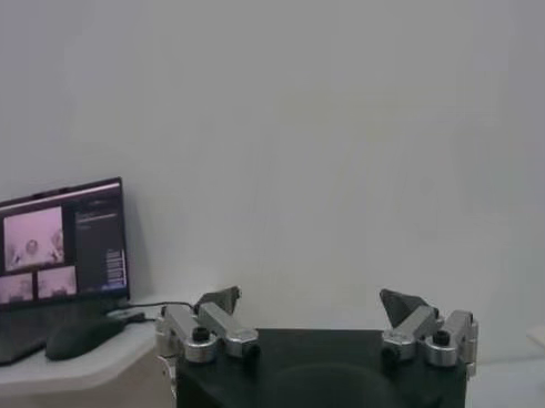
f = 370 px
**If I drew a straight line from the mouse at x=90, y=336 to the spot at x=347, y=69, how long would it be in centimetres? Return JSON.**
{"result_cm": 59.8}

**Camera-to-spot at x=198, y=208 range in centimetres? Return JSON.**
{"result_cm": 75.4}

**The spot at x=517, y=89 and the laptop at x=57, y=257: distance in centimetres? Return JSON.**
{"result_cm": 95.4}

